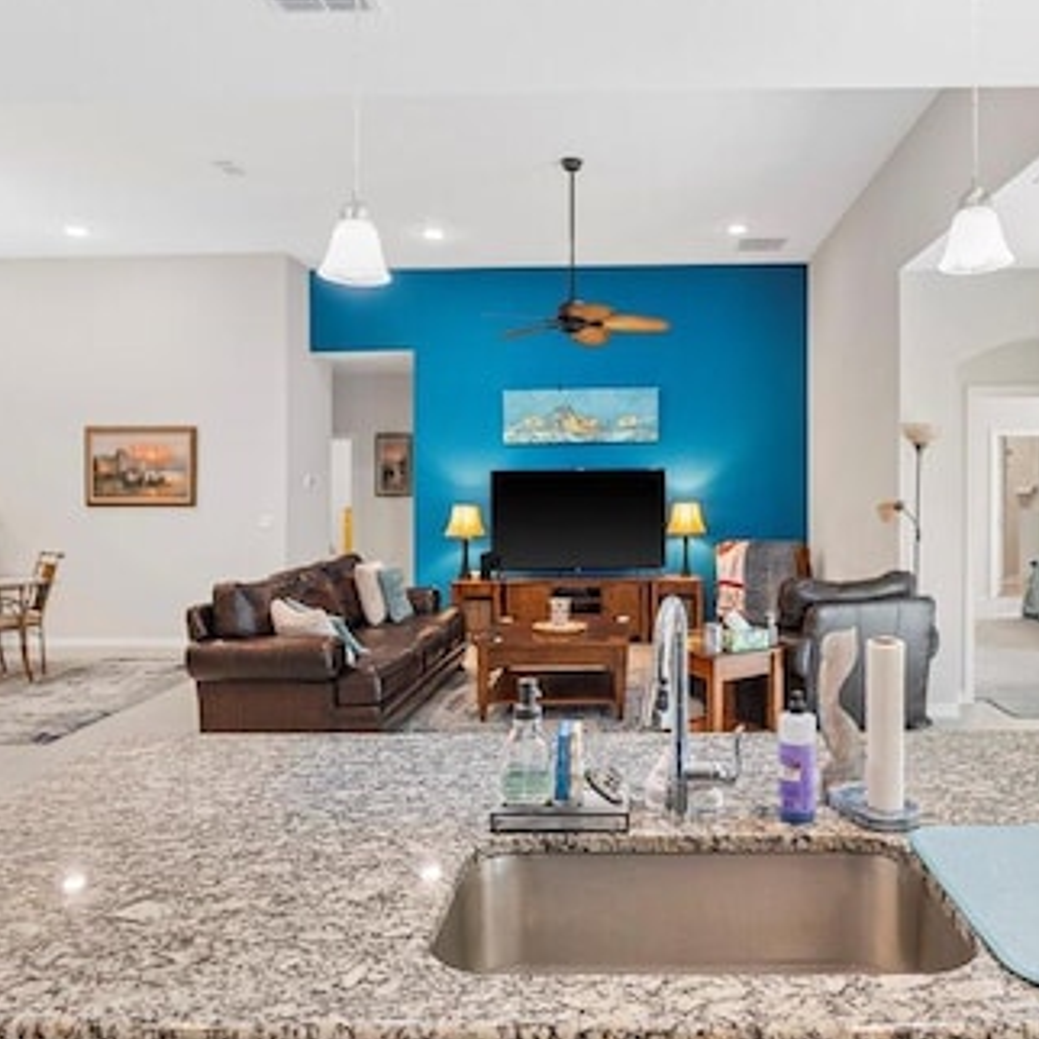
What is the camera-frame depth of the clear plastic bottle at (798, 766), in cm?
149.3
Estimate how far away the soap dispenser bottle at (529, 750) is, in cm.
154.0
